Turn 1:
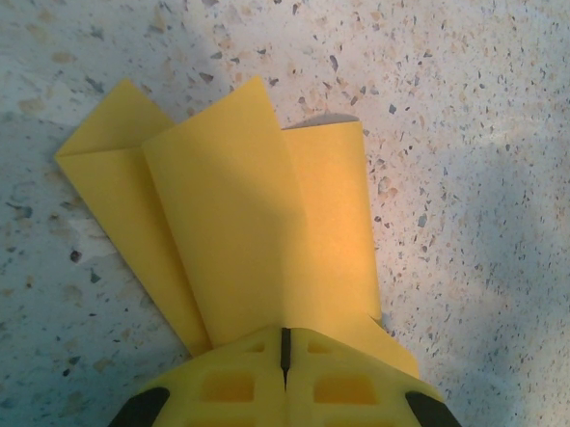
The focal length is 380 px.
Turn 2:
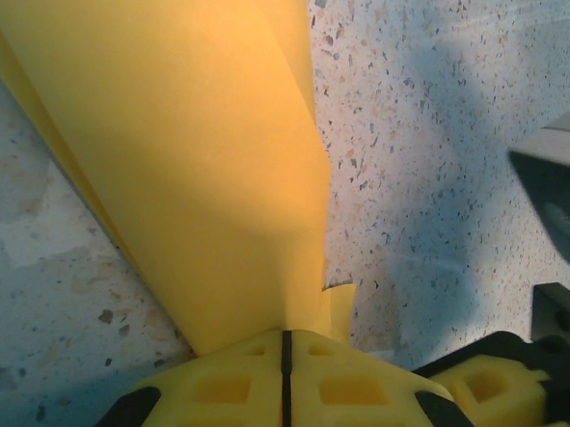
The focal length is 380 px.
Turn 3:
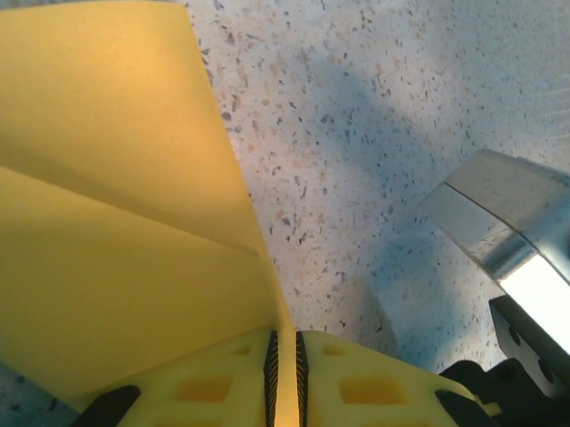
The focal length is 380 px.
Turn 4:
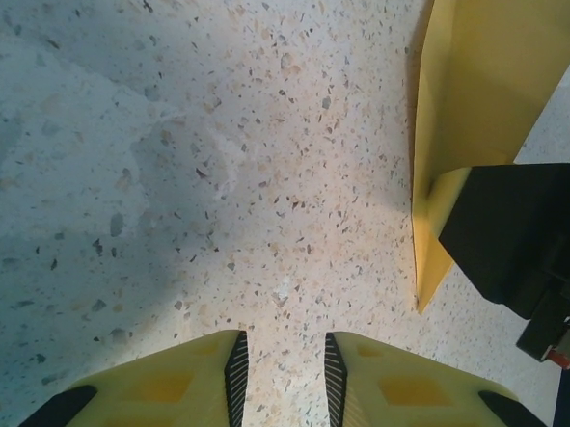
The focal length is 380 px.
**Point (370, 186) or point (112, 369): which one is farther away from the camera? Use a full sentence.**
Comparing point (370, 186) with point (112, 369), the object at greater depth is point (370, 186).

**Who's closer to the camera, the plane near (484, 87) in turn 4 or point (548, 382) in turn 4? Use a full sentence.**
For the plane near (484, 87) in turn 4 versus point (548, 382) in turn 4, closer to the camera is the plane near (484, 87) in turn 4.

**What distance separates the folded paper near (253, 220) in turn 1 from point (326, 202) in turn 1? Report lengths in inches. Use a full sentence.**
The distance separating the folded paper near (253, 220) in turn 1 and point (326, 202) in turn 1 is roughly 0.9 inches.

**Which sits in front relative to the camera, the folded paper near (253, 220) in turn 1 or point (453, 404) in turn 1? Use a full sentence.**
Between the folded paper near (253, 220) in turn 1 and point (453, 404) in turn 1, the one that comes first in depth is the folded paper near (253, 220) in turn 1.

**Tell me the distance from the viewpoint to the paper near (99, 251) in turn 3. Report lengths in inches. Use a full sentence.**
The range from the camera to the paper near (99, 251) in turn 3 is 2.6 inches.

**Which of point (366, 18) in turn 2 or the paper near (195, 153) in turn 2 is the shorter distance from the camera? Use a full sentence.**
Between point (366, 18) in turn 2 and the paper near (195, 153) in turn 2, the one that comes first in depth is the paper near (195, 153) in turn 2.

